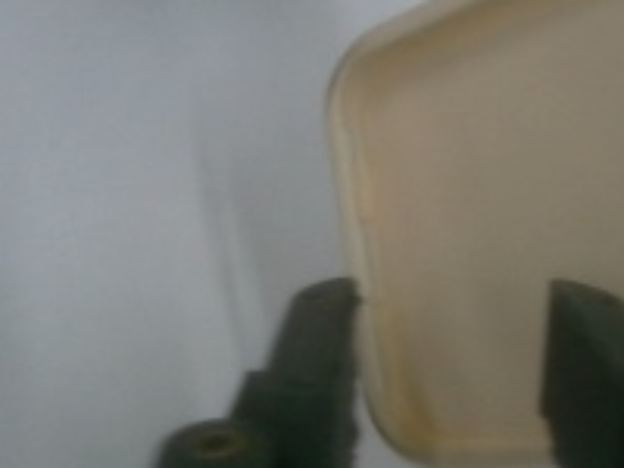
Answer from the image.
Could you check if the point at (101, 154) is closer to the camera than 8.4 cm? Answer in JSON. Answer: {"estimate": false}
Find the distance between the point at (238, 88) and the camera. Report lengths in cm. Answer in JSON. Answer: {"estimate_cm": 22}
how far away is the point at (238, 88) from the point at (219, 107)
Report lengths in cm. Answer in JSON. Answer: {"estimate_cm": 1}
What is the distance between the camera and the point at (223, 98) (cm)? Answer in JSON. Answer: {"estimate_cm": 21}
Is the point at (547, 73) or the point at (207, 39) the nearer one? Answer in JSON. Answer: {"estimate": "point at (547, 73)"}
